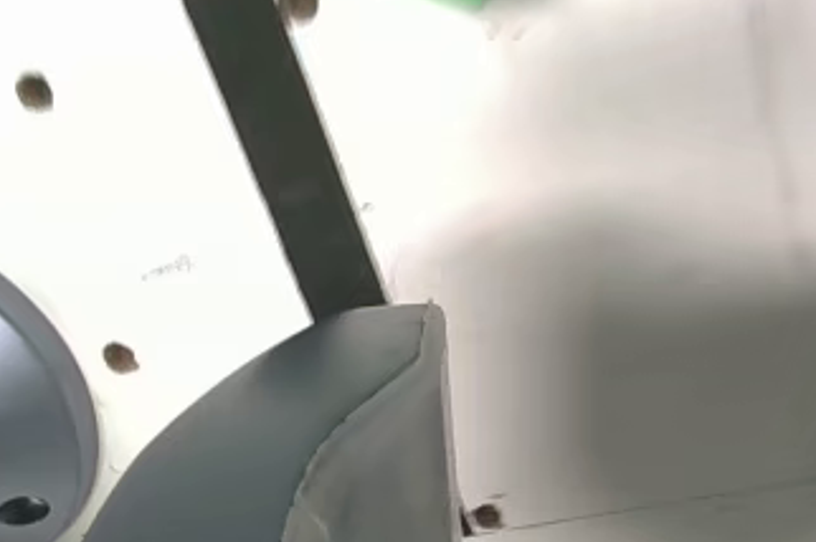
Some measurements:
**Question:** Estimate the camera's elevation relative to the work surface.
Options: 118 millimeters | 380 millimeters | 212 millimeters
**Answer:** 212 millimeters

